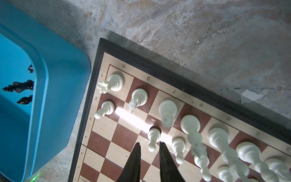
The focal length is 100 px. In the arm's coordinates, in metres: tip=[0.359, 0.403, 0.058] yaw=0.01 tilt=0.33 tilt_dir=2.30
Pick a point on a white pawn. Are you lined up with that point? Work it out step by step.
White pawn: at (153, 136)
Spot straight below the gripper: (153, 130)
Gap right in the image ≈ 0.000 m
Gap up in the image ≈ -0.007 m
Image right, in the arm's axes = (cos(yaw), sin(yaw)) = (cos(0.01), sin(0.01)) = (1.000, 0.010)
Image up, in the arm's axes = (-sin(yaw), cos(yaw)) = (-0.010, 1.000)
Move = gap right × image right + gap up × image up = 0.000 × (1.000, 0.010) + (-0.007) × (-0.010, 1.000) = (0.000, -0.007) m
Goal = tip + move = (0.359, 0.403) + (0.000, -0.007) = (0.359, 0.396) m
Distance to move = √(0.000² + (-0.007)²) = 0.007 m
Lined up (within 0.02 m)? 0.007 < 0.02, so yes
